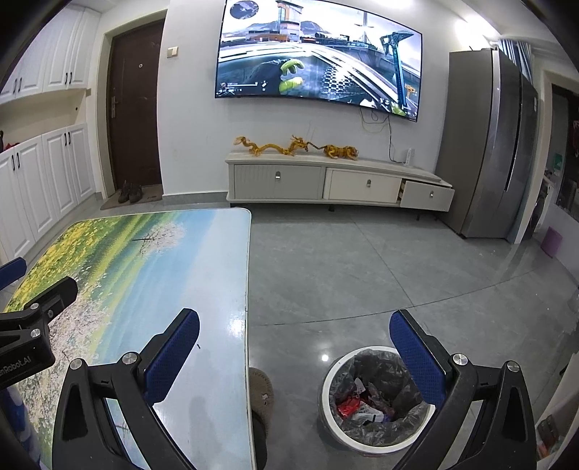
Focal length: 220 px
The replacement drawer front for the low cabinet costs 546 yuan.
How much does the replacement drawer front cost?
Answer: 546 yuan
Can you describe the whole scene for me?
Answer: This is an indoor room with a shiny grey tiled floor, white walls and a large screen mounted above a low cabinet. A table with a colourful landscape print is on the left, with white cupboards and a dark door behind it. Two black and blue grippers reach in from the bottom, and a round container lined with a dark bag sits on the floor between them.
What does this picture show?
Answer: It shows a home interior seen from behind two robotic grippers, with a printed table, a wall-mounted screen, a low cabinet and a lined waste container on the floor.
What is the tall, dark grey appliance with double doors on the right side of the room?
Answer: A refrigerator
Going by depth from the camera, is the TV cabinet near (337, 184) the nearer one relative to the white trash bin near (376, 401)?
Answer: Nope.
